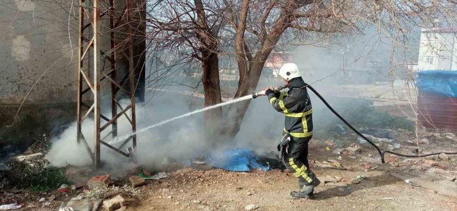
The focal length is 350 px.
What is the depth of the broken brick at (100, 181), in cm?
497.7
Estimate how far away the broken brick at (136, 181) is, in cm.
521.1
